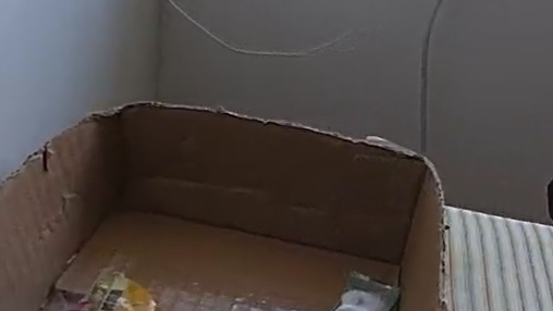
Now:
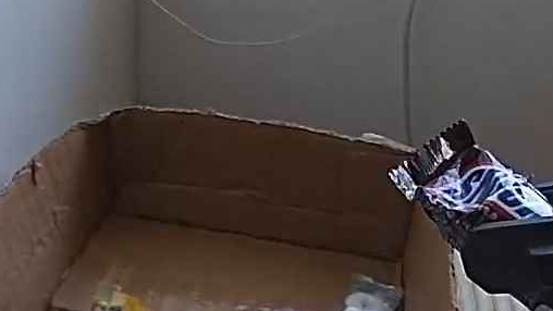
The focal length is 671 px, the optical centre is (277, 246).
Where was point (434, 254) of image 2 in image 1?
[429, 256]
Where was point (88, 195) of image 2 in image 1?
[98, 185]
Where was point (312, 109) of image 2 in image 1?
[330, 121]
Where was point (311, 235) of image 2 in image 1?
[314, 234]
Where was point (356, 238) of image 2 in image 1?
[357, 239]
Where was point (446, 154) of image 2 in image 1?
moved
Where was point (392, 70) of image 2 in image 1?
[410, 85]
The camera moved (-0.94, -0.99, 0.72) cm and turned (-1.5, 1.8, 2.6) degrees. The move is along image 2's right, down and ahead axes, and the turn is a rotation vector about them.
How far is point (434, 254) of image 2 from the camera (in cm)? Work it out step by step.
Match in image 1: (429, 256)
Lens distortion: small
Without the rotation = (429, 256) rotated by (1.5, -1.8, -2.6) degrees = (407, 232)
Disparity in x = 407 - 434 = -27 px
Pixels from centre = 407 - 277 = 130 px
Depth = (focal length * move right - pixels from centre * move ahead) / disparity = (671 * (-0.94) - 130 * 0.72) / (-27) = (-630.74 - 93.6) / (-27) = -724.34 / (-27) = 26.8 cm
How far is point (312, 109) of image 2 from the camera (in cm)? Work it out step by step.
Match in image 1: (330, 121)
Lens distortion: small
Without the rotation = (330, 121) rotated by (1.5, -1.8, -2.6) degrees = (303, 101)
Disparity in x = 303 - 312 = -9 px, too small to triangulate
Depth by eye ≈ 72.2 cm
